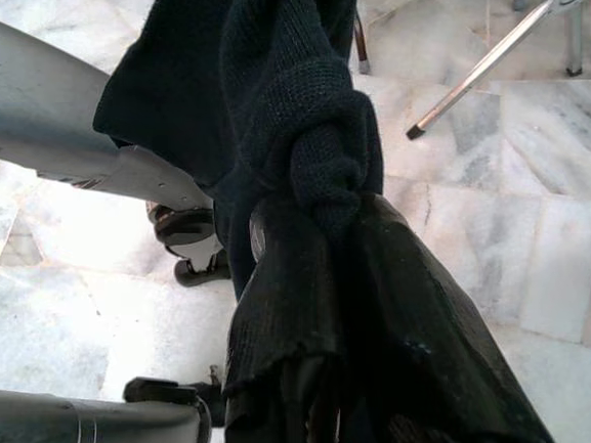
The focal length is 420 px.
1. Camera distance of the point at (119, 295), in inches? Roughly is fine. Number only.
33
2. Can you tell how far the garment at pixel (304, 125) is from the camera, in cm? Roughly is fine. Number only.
8
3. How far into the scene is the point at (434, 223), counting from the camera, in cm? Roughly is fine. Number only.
87
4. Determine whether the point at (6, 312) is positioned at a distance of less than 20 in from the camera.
no
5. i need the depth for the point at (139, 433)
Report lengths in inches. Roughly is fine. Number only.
13
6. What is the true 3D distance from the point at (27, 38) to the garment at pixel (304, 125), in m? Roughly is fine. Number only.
0.24
